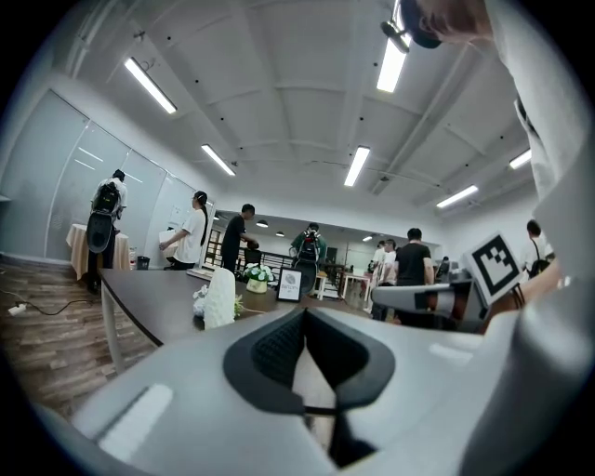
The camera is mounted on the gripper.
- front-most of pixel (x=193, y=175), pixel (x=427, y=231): pixel (x=193, y=175)
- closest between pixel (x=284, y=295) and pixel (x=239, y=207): pixel (x=284, y=295)
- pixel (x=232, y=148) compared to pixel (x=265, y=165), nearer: pixel (x=232, y=148)
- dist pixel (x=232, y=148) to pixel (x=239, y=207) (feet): 6.1
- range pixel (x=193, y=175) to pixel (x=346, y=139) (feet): 13.5
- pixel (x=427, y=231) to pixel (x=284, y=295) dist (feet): 17.5
